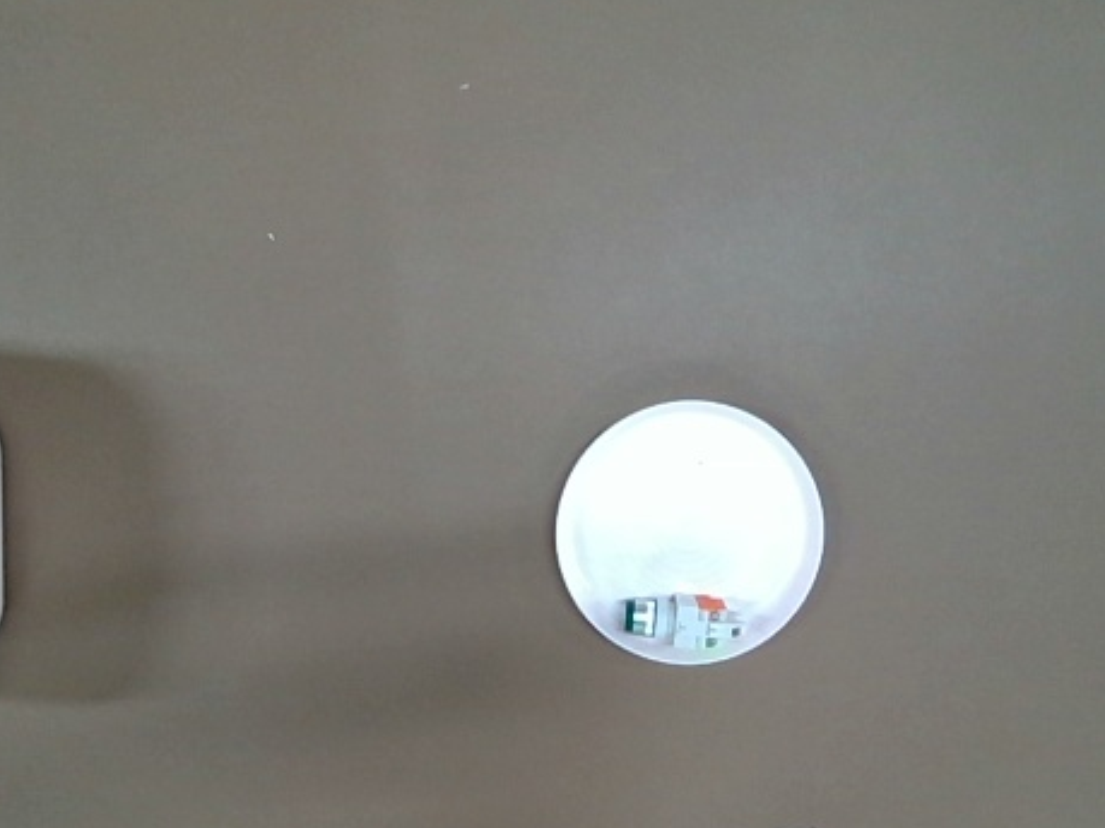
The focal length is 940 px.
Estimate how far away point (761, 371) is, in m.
0.648
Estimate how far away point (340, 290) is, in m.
0.650
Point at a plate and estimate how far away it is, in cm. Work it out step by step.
Pixel: (692, 499)
Edge pixels: (557, 531), (822, 531)
Apparent size = 822 - 557 = 265 px
Actual size ~ 18.5 cm
Distance from the camera = focal length * actual size / apparent size = 940 * 18.5 / 265 = 65.6 cm
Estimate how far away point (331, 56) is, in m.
0.630
